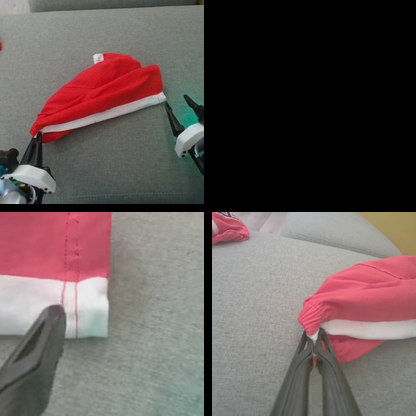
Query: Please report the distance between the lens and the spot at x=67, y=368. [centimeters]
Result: The camera is 13.4 cm from the spot at x=67, y=368.
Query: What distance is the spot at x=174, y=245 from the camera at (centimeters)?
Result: It's roughly 17.0 cm from the lens.
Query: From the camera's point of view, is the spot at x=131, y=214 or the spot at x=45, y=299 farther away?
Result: I think the spot at x=131, y=214.
